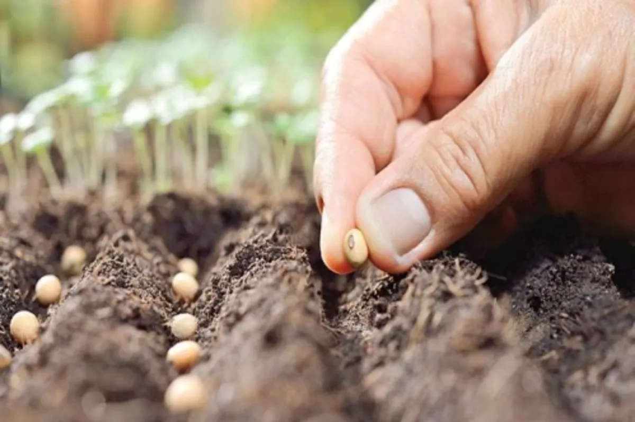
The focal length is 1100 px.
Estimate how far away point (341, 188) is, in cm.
33.4
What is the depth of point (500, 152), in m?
0.303
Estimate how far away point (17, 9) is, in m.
0.597
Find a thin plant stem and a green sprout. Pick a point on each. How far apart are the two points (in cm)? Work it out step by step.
Thin plant stem: at (202, 148), depth ≈ 48.1 cm
Green sprout: at (139, 139), depth ≈ 46.3 cm
Difference in the image plane ≈ 2.5 cm
Depth difference = 48.1 - 46.3 = 1.8 cm
Distance = √(difference in the image plane² + depth difference²) = √(2.5² + 1.8²) = 3.1 cm
